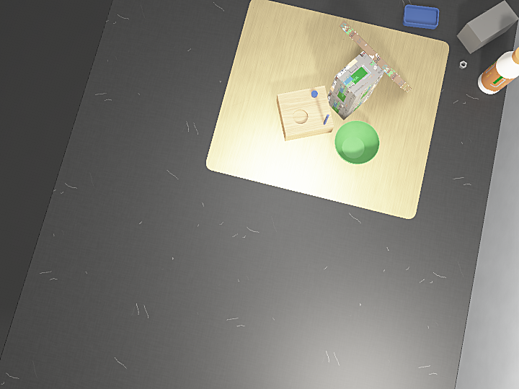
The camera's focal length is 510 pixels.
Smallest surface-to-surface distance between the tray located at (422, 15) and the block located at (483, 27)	1.8 inches
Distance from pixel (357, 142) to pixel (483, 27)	13.1 inches
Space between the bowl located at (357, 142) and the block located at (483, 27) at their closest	10.8 inches
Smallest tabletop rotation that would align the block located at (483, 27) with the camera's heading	57°
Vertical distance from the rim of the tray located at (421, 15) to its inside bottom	0.3 inches
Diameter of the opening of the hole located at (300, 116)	1.2 inches
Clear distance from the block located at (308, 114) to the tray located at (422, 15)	8.9 inches
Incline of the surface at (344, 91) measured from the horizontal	90°
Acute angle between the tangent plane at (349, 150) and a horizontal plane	0°
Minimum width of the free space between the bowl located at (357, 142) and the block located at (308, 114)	0.4 inches
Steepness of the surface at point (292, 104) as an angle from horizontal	0°
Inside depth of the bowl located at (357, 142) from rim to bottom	1.6 inches
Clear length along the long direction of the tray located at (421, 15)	2.6 inches
